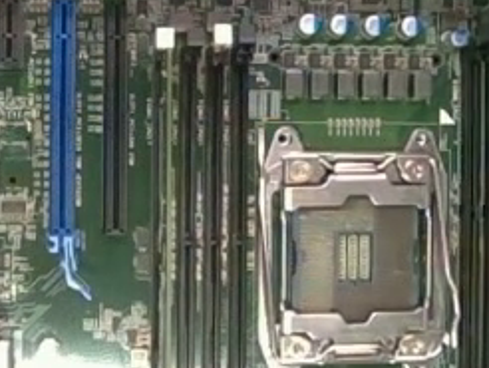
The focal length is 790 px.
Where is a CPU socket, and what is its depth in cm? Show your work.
Location: (354, 269)
Endpoints: (355, 154), (359, 363)
Apparent size = √((359 - 355)² + (363 - 154)²) = 209 px
True size ≈ 8.3 cm
Depth = focal length · true size / apparent size = 790 · 8.3 / 209 = 31.4 cm
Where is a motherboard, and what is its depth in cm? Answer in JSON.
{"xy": [94, 144], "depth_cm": 31.1}
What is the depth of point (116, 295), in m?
0.31
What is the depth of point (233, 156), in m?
0.31
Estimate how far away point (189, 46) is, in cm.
29.5
